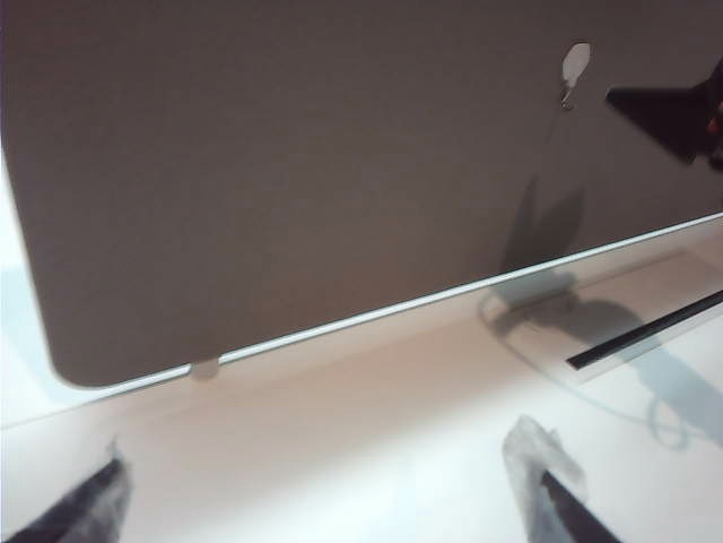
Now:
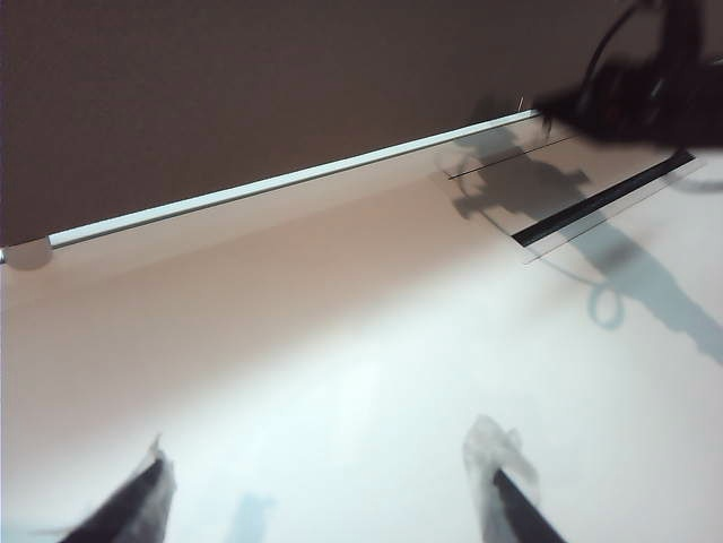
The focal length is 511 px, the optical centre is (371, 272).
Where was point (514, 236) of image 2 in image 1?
[568, 361]
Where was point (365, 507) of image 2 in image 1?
out of view
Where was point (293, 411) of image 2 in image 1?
[385, 494]
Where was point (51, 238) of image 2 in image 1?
[217, 358]
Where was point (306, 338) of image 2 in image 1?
[395, 438]
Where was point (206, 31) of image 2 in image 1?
[333, 223]
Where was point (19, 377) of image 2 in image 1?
[198, 456]
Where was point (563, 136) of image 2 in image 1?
[618, 271]
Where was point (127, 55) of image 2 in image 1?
[285, 241]
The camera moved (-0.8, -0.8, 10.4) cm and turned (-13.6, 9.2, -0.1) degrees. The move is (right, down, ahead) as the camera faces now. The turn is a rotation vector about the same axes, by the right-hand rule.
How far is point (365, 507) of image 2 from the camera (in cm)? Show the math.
In image 1: out of view, so can't triangulate
Estimated depth ≈ 25.1 cm
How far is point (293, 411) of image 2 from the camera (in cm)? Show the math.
In image 1: (385, 494)
Lens distortion: small
Corrected for the turn = (385, 494) rotated by (13.6, -9.2, 0.1) degrees = (304, 362)
Disparity in y = 362 - 411 = -49 px
Pixels from centre = 362 - 272 = 90 px
Depth = (focal length * move down - pixels from centre * move ahead) / disparity = (511 * (-0.8) - 90 * 10.4) / (-49) = (-408.8 - 936) / (-49) = -1344.8 / (-49) = 27.4 cm
